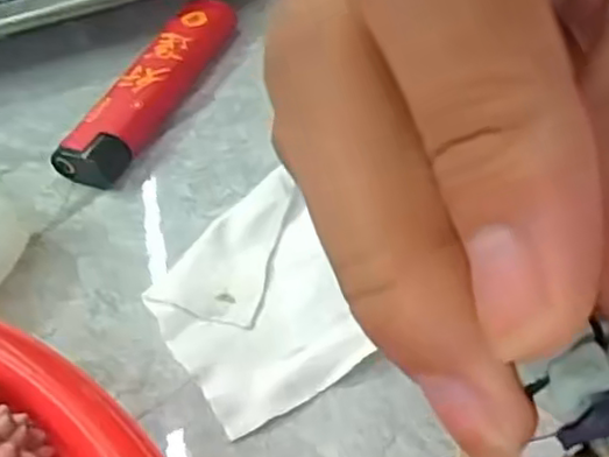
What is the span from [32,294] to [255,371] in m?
0.062

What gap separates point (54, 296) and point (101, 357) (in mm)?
23

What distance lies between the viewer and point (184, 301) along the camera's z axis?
0.175 m

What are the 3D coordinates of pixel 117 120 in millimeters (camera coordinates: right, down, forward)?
(-52, -30, 210)

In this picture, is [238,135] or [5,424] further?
[238,135]

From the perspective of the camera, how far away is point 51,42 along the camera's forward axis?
249mm

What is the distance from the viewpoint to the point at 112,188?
209 millimetres

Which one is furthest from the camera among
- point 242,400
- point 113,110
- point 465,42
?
point 113,110

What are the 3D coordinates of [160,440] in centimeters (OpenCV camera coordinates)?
(-3.0, 4.4, 15.7)

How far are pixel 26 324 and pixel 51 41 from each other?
0.111 meters

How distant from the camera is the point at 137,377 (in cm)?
16.7

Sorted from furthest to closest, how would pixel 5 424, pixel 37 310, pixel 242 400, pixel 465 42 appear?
pixel 37 310 > pixel 242 400 > pixel 5 424 > pixel 465 42

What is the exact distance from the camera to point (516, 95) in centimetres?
6.9

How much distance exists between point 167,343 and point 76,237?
0.045 m

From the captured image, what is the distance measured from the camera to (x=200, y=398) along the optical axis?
0.160 m

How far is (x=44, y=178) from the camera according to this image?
214mm

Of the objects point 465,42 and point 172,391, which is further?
point 172,391

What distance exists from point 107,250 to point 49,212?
0.024 metres

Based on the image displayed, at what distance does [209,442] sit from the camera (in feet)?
0.506

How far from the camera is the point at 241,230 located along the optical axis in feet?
0.613

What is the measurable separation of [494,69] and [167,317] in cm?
12.1

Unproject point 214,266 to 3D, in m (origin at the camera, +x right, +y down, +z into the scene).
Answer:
(-0.022, 0.009, 0.181)

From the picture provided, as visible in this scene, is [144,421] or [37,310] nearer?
[144,421]
